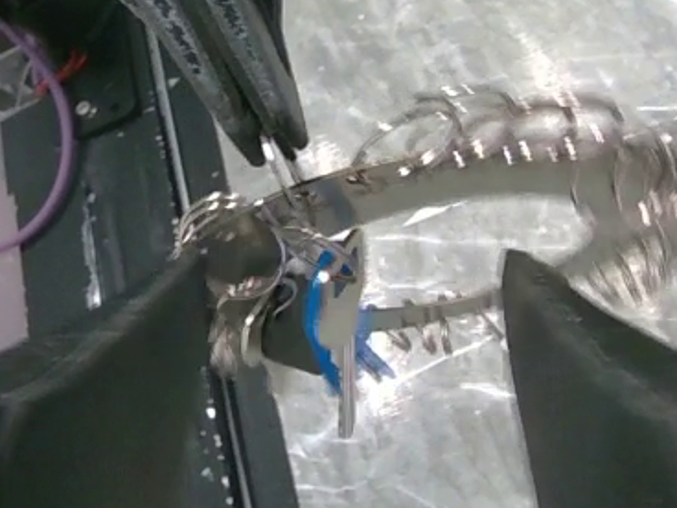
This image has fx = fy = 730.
Prompt: Kindly provide the distance between the point at (144,507) and the point at (569,96).
(A) 0.359 m
(B) 0.993 m
(C) 0.597 m
Response: A

Prompt: If I'm looking through this camera, how far away is the point at (490,450)?
(A) 0.742 m
(B) 0.191 m
(C) 0.376 m
(D) 1.463 m
Response: C

Prompt: Along the viewing direction, how far away is the point at (468,381)?
(A) 0.178 m
(B) 0.388 m
(C) 0.081 m
Response: B

Prompt: Distance of the point at (468,381) relative to the point at (644,464)?
(A) 0.613 m
(B) 2.194 m
(C) 0.324 m
(D) 1.159 m
Response: C

Prompt: What is the range offset of the point at (495,280) behind the point at (644,464)?
(A) 0.512 m
(B) 0.326 m
Response: B

Prompt: Let me know the depth of the point at (569,96).
(A) 0.408 m
(B) 1.915 m
(C) 0.683 m
(D) 1.143 m
Response: A

Prompt: Can you tell how far the point at (103,295) is from the camera?
(A) 0.478 m
(B) 1.030 m
(C) 0.103 m
(D) 0.221 m
Response: A

